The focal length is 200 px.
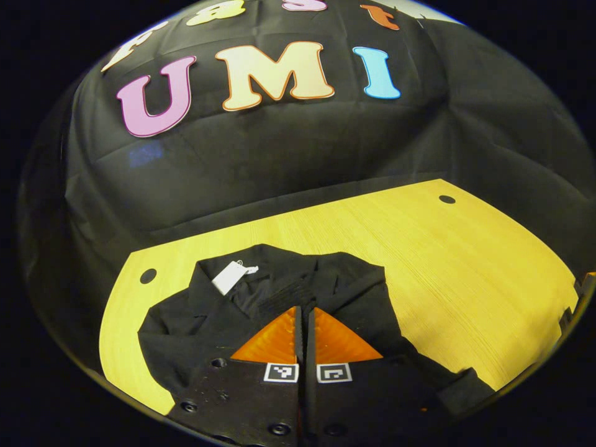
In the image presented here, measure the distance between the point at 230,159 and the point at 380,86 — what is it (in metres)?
0.581

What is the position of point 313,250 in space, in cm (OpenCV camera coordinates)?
(3.0, 5.8, 36.9)

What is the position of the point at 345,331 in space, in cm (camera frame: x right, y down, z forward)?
(2.7, 7.3, 9.8)

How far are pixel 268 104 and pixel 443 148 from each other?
66.2 centimetres

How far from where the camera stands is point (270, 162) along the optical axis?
0.593 meters

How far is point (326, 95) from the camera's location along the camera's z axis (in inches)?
19.43

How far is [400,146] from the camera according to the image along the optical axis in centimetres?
62.6

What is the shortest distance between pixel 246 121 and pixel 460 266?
0.662 metres

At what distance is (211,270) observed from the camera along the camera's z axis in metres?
0.332

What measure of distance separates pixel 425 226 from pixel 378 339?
1.004 feet

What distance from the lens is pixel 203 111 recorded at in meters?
0.441

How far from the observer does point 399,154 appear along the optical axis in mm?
644

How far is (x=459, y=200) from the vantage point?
1.417 ft

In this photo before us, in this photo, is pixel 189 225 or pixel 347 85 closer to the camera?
pixel 347 85

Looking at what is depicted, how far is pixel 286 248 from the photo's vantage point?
0.387 metres

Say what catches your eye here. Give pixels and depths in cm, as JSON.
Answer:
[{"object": "black garment", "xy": [346, 285], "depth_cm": 26.3}, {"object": "white tag", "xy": [229, 277], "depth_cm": 32.0}, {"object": "wooden table", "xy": [470, 267], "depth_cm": 24.3}]

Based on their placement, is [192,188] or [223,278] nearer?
[223,278]

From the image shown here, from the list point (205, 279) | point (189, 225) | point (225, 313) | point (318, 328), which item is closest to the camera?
point (318, 328)
